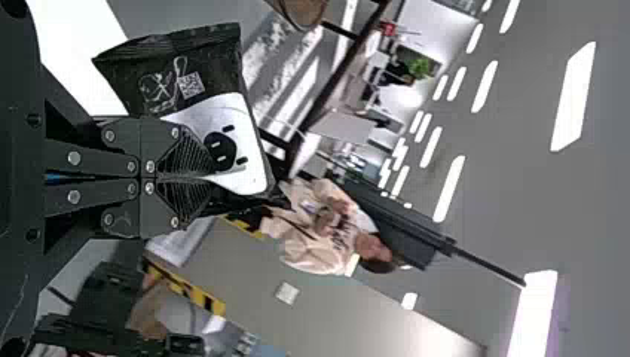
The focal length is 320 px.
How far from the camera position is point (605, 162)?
221.9 cm

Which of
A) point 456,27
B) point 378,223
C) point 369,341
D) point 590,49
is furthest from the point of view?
point 456,27

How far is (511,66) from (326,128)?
5178 mm

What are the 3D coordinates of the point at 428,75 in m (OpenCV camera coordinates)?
(3.426, -3.094, 9.698)

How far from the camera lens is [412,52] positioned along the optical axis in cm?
955.3

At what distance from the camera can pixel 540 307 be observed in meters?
2.076

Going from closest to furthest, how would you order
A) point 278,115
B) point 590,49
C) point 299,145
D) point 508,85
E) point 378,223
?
point 299,145 → point 378,223 → point 590,49 → point 278,115 → point 508,85

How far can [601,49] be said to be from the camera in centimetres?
295.8

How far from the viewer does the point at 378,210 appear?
1925 mm

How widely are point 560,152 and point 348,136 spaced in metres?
2.480

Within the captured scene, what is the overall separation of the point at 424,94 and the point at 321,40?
20.426ft

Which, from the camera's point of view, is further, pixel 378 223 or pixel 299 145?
pixel 378 223

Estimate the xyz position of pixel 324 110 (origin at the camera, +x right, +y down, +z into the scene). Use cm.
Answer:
(4.3, -31.3, 151.8)

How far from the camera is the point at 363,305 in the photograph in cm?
243.3

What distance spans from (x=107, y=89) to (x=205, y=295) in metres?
1.998

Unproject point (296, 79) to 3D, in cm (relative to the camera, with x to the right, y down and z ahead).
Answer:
(-24.5, -126.0, 414.5)

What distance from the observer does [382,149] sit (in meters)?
9.872

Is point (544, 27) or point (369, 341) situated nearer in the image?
point (369, 341)

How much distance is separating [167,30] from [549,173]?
10.244 ft

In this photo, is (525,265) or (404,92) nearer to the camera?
(525,265)

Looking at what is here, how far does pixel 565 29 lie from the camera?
154.92 inches

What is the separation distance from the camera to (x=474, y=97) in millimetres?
6220

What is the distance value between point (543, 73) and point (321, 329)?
3975mm
